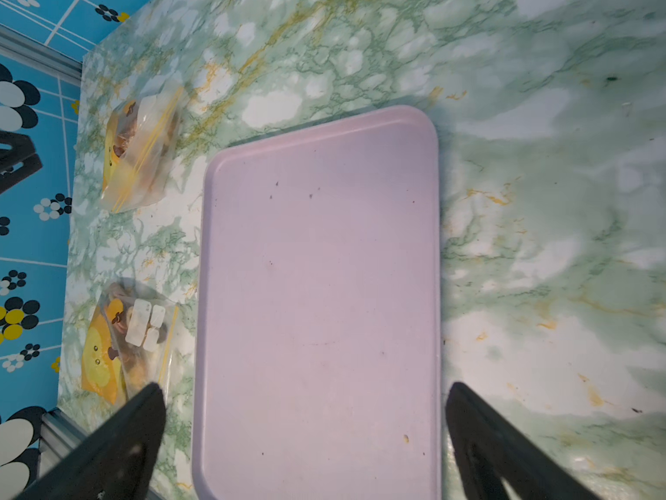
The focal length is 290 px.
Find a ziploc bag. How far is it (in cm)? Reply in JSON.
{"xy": [140, 136], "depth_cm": 41.7}
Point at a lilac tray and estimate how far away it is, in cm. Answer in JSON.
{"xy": [317, 385], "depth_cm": 26.3}
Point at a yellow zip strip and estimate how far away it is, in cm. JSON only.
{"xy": [172, 104], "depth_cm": 40.2}
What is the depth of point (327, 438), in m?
0.254
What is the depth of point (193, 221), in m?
0.378
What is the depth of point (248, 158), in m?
0.330
